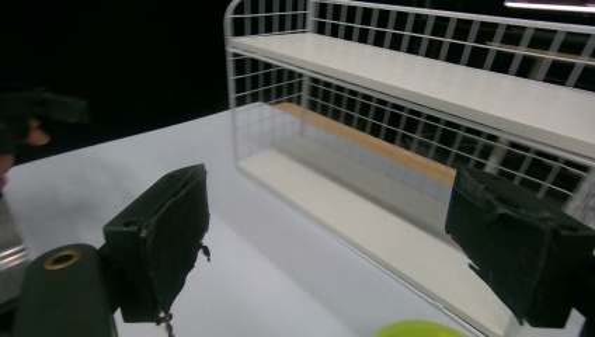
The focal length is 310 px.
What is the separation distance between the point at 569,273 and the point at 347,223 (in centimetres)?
32.6

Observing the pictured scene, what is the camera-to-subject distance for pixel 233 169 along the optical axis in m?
0.497

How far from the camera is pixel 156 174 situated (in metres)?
0.471

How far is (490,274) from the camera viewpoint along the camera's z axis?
76 mm

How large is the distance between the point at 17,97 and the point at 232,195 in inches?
9.97

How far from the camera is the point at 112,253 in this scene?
6.1 cm

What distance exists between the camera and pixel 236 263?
0.338 metres

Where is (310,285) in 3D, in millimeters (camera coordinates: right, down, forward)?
(14, 123, 319)

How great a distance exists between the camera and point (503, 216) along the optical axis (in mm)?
70

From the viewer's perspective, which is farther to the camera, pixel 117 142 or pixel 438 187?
pixel 117 142

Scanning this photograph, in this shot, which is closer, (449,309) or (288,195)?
(449,309)

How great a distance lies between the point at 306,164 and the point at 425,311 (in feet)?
0.874

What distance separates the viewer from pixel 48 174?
0.454 meters

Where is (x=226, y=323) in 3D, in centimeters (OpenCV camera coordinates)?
(-6.5, 14.3, 27.9)

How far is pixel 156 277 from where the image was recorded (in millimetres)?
64

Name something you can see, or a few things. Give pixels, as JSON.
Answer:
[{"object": "green lid", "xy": [413, 329]}]

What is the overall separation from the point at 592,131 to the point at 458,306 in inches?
7.32
